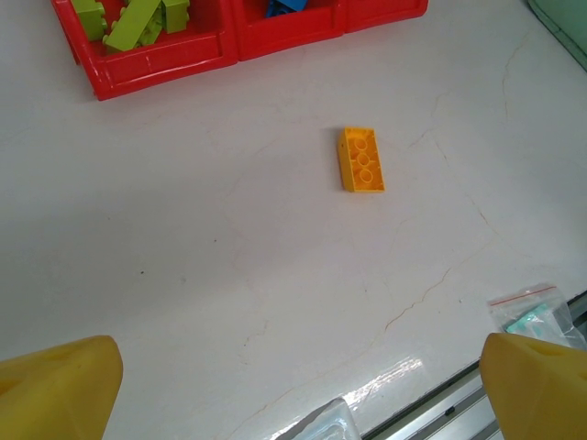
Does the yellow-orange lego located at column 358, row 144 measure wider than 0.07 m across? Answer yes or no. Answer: No.
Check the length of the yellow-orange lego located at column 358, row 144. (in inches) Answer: 2.4 in.
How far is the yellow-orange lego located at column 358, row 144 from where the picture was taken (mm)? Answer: 342 mm.
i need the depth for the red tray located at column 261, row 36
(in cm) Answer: 31.4 cm.
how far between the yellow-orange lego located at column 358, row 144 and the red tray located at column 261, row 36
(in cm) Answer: 12.9 cm.
